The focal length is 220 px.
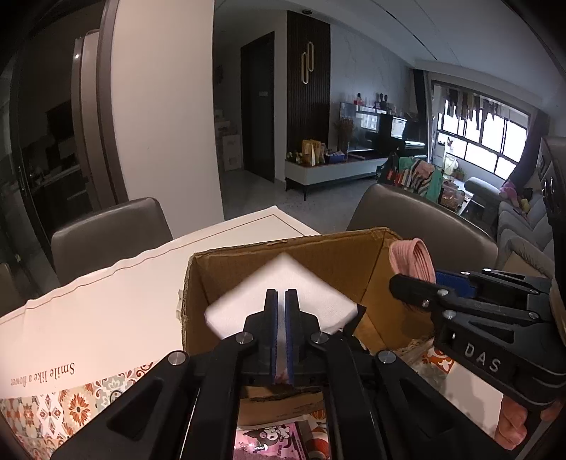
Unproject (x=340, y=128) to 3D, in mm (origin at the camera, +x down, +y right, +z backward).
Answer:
(-1451, 774, -2485)

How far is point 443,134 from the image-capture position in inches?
141.12

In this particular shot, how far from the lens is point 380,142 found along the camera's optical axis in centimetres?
310.4

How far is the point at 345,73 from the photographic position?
7.223 feet

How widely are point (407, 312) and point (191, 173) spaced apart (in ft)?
4.25

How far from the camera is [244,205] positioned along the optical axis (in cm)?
236.5

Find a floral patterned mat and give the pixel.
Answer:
(53, 406)

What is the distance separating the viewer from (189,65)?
83.1 centimetres

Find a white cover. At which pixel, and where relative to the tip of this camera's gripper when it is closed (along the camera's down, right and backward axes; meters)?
(105, 311), offset (0.100, -0.331, -0.168)

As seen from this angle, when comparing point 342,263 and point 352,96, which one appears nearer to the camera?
point 342,263

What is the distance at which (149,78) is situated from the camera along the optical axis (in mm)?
748

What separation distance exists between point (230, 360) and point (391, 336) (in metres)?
0.27

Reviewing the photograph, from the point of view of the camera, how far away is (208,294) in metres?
0.23

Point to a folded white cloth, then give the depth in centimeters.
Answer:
(307, 304), 12.9 centimeters

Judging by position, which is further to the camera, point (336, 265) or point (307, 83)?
point (307, 83)

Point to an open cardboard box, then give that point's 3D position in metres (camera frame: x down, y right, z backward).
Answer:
(295,253), at (0.014, 0.016, -0.233)

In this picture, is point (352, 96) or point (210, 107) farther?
point (352, 96)

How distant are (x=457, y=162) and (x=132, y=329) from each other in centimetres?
581.3

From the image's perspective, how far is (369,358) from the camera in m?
0.07

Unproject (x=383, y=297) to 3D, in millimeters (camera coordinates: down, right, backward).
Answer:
(77, 142, -269)

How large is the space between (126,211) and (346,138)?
2.69m
